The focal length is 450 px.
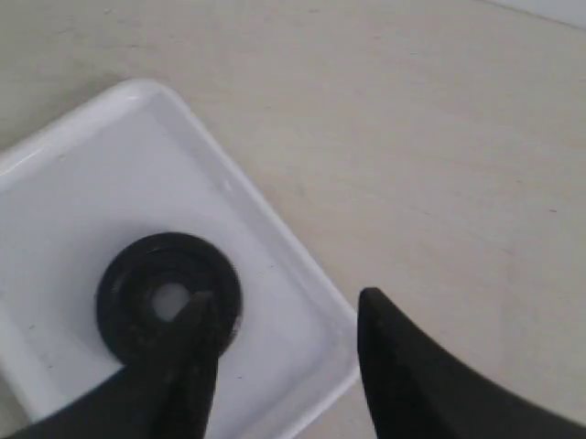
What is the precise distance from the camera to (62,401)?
283 millimetres

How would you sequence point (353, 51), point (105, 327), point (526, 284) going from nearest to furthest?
point (105, 327), point (526, 284), point (353, 51)

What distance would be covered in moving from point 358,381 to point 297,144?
17.6 cm

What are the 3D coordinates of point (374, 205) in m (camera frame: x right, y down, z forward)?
(0.063, 0.003, 0.340)

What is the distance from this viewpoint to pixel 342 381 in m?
0.293

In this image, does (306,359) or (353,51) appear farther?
(353,51)

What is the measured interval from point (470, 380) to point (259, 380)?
0.242 m

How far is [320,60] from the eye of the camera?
0.376 meters

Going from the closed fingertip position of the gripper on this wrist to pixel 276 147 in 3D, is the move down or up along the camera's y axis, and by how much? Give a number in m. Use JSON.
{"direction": "up", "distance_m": 0.075}

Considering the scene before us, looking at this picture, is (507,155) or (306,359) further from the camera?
(507,155)

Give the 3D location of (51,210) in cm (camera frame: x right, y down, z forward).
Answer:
(-16.7, 0.7, 31.7)

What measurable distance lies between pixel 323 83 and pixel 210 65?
93 mm

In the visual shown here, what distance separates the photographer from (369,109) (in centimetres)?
36.5

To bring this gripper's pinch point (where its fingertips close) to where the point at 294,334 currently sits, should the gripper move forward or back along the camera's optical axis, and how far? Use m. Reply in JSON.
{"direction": "forward", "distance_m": 0.185}

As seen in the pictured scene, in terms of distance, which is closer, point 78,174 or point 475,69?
point 78,174

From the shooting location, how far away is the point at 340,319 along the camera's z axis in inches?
12.02

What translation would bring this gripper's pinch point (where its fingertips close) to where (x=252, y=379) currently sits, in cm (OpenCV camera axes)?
(-2.7, 8.2, 17.5)

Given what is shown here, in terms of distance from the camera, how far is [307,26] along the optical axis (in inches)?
15.17

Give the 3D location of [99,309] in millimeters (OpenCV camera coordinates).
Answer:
(-122, 69, 289)

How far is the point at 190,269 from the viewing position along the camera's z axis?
30.6 centimetres

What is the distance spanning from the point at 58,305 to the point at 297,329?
0.159 m

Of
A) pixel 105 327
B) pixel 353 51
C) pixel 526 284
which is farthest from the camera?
pixel 353 51

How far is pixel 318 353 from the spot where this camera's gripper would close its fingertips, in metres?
0.196

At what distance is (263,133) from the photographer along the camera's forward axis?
35.0 centimetres

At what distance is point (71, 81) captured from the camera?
0.348 metres

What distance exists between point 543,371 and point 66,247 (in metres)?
0.337

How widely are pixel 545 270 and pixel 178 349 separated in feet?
1.064
